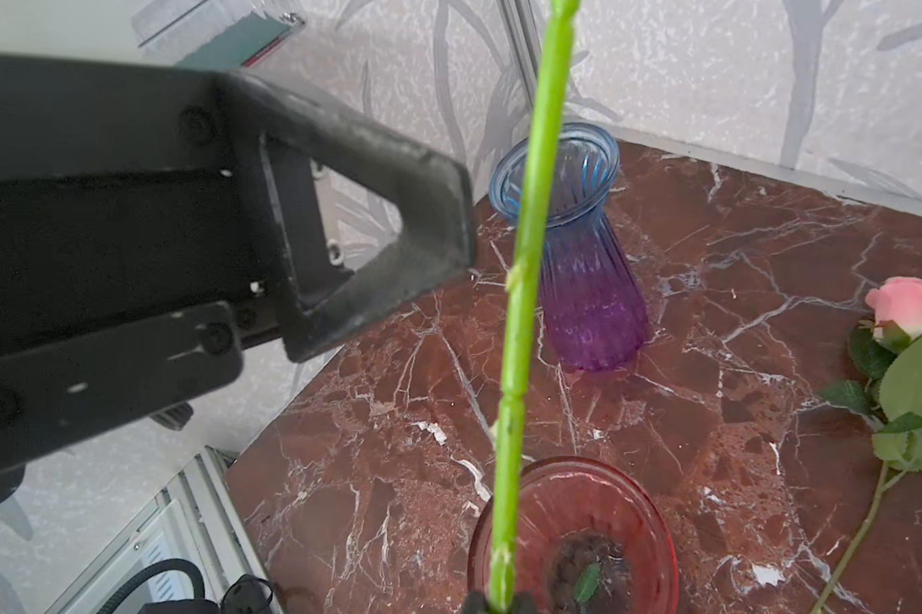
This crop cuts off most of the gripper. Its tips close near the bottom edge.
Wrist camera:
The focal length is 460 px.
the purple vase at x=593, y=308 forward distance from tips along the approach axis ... 33 centimetres
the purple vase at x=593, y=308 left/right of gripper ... right
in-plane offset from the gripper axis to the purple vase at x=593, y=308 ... right 10 centimetres; down 7 centimetres
